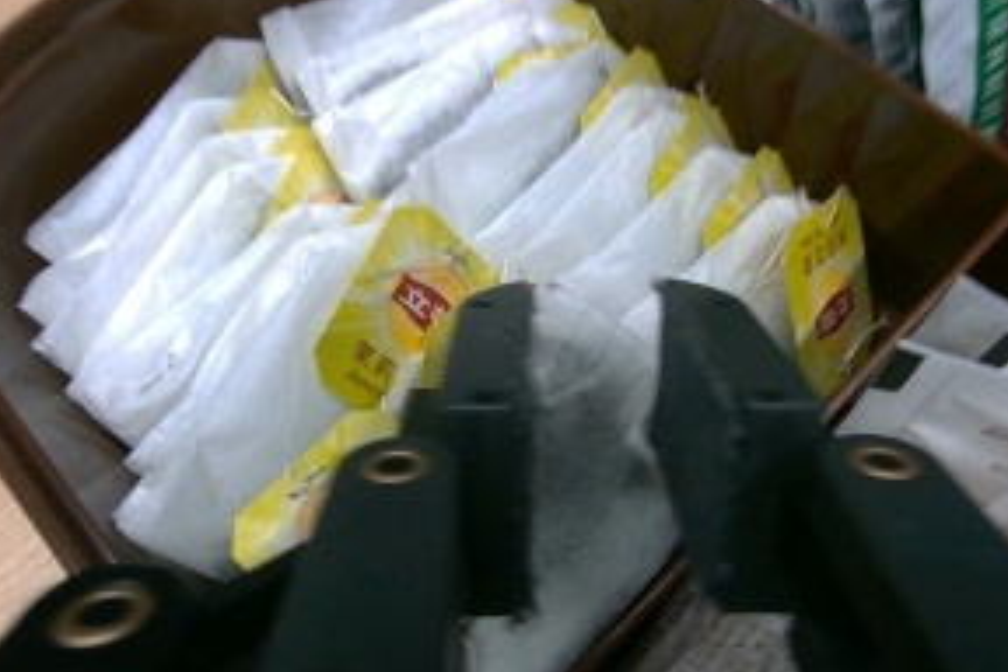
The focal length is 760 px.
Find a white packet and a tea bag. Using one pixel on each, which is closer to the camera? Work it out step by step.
White packet: at (218, 75), depth ≈ 14.1 cm
Tea bag: at (600, 516), depth ≈ 9.9 cm
Compare the depths: 9.9 < 14.1
Closer to the camera: tea bag
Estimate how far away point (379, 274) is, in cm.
11.6
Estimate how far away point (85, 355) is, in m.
0.122
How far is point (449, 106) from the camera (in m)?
0.143
